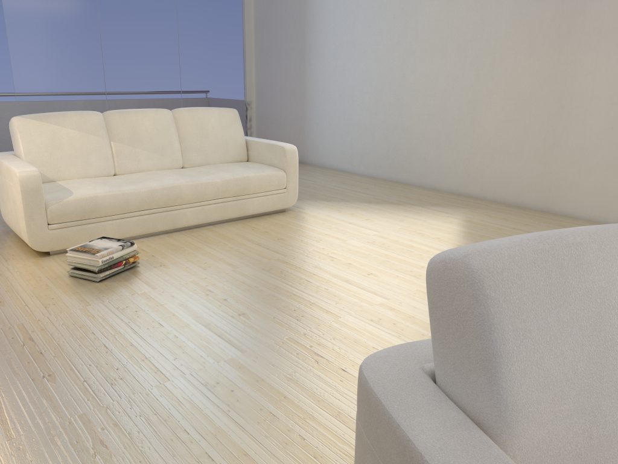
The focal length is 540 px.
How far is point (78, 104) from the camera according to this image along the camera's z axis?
632 cm

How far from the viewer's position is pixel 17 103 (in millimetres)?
5909

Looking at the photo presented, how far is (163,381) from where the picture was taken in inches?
80.7

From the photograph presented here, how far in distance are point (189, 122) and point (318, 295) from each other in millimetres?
2347

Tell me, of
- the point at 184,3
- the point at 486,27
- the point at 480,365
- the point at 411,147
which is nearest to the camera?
the point at 480,365

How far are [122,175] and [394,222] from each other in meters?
2.17

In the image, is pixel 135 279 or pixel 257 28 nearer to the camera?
pixel 135 279

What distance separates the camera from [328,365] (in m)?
2.18

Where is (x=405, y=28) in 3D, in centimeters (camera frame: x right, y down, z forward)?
(100, -210, 552)

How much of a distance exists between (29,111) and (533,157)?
5322mm

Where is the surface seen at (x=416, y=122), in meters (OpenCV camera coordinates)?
(1.13, -1.15, 5.62)

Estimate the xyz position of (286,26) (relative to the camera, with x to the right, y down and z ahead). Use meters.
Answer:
(-0.30, -2.68, 6.98)

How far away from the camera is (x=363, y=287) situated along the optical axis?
2.99 meters

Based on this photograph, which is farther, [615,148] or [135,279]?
[615,148]

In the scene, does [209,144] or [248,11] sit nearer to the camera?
[209,144]

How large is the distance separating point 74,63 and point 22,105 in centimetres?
77

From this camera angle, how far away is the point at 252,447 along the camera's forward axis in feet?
5.55

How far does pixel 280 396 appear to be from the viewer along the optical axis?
6.44ft

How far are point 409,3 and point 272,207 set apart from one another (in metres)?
2.66

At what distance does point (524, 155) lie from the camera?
4.77 metres

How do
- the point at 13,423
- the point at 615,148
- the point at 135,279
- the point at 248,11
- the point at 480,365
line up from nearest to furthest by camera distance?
the point at 480,365 → the point at 13,423 → the point at 135,279 → the point at 615,148 → the point at 248,11

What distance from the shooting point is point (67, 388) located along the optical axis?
6.57 ft

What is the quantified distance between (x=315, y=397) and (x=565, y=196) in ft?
11.5
